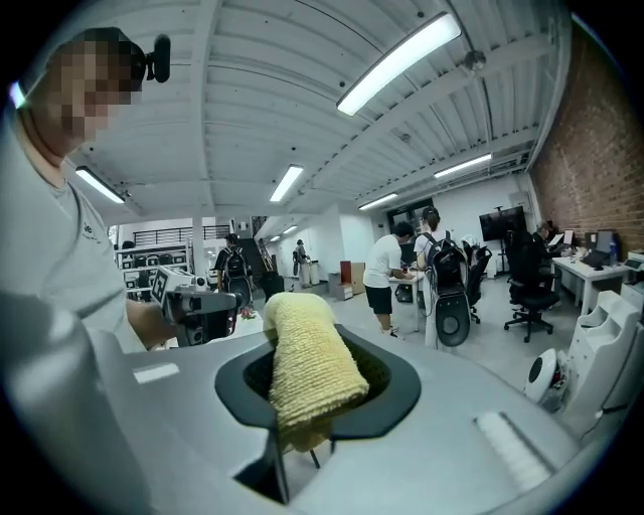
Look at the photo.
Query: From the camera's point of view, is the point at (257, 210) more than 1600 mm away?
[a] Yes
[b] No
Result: [a]
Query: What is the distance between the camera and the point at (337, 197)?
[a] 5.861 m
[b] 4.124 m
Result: [b]
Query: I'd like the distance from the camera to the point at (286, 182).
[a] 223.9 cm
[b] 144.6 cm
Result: [a]
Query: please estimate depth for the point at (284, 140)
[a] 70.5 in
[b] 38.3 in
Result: [a]
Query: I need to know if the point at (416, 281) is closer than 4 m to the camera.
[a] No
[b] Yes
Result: [b]
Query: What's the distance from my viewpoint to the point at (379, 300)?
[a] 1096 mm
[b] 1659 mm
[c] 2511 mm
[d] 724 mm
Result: [b]
